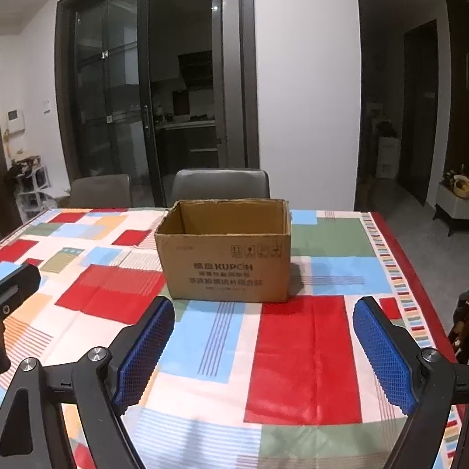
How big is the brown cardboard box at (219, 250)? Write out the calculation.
Actual span ≈ 22.9 cm
Edges: (157, 250), (290, 250)
Span in pixels = 290 - 157 = 133 px
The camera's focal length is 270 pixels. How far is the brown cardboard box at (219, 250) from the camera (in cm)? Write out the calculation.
Depth = focal length · actual span / span in pixels = 270 · 22.9 / 133 = 46.5 cm
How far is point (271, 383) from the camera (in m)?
0.340
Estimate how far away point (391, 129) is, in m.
3.257
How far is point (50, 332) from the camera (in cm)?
38.5
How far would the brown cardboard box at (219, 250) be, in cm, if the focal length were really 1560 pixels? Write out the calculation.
Depth = focal length · actual span / span in pixels = 1560 · 22.9 / 133 = 268.6 cm
